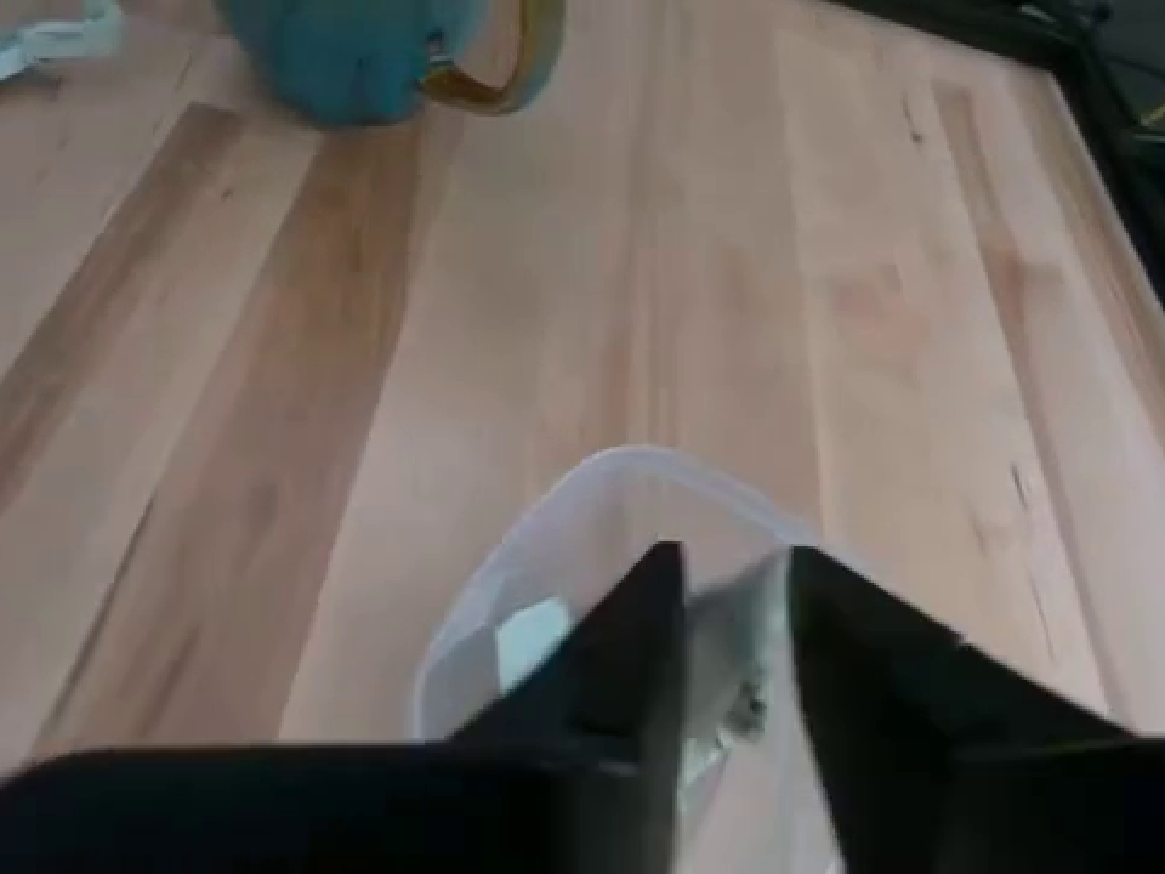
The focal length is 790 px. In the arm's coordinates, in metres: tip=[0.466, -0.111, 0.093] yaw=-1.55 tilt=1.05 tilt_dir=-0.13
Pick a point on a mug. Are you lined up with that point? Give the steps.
Mug: pixel (353, 57)
Spot straight below the gripper: (606, 771)
Error right in the image ≈ -0.103 m
Error up in the image ≈ 0.195 m
Image right, in the arm's axes = (cos(yaw), sin(yaw)) = (cos(-1.55), sin(-1.55)) = (0.021, -1.000)
Image up, in the arm's axes = (-sin(yaw), cos(yaw)) = (1.000, 0.021)
Move = error right × image right + error up × image up = -0.103 × (0.021, -1.000) + 0.195 × (1.000, 0.021) = (0.193, 0.107) m
Target = tip + move = (0.466, -0.111) + (0.193, 0.107) = (0.659, -0.004) m
Length of the move = √(0.193² + 0.107²) = 0.221 m
Lined up (within 0.02 m)? 0.221 ≥ 0.02, so no
